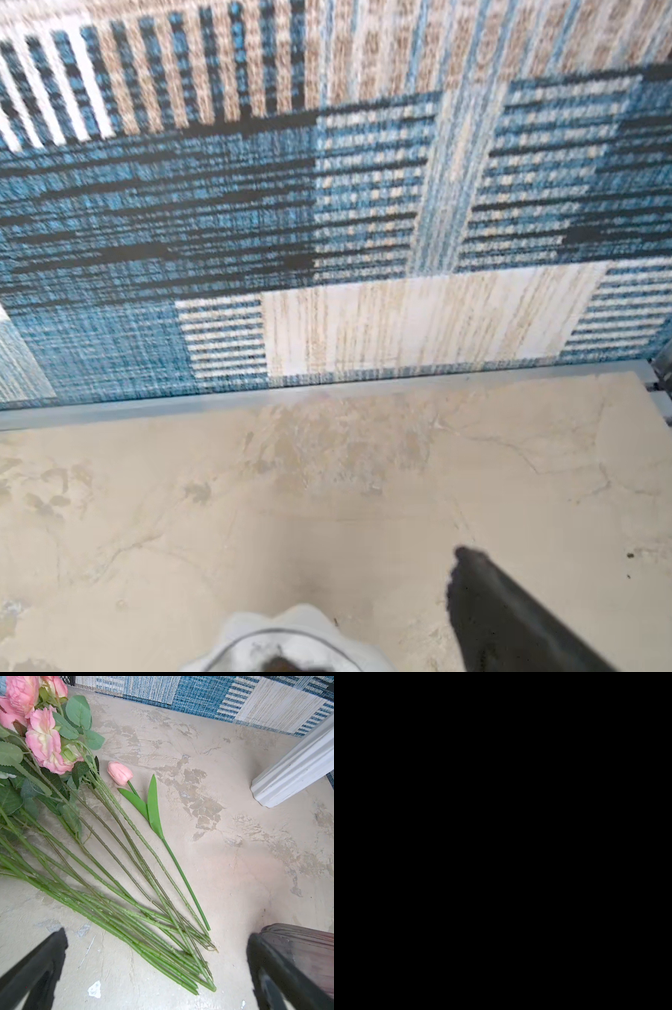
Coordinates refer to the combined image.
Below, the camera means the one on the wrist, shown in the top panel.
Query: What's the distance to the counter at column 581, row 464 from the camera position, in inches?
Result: 17.7
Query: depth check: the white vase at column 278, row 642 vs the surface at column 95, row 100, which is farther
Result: surface at column 95, row 100
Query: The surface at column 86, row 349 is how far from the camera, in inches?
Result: 16.1
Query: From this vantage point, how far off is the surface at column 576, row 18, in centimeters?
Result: 27.4
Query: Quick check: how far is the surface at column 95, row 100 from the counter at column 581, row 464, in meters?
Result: 0.424
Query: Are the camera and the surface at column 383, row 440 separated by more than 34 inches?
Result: No
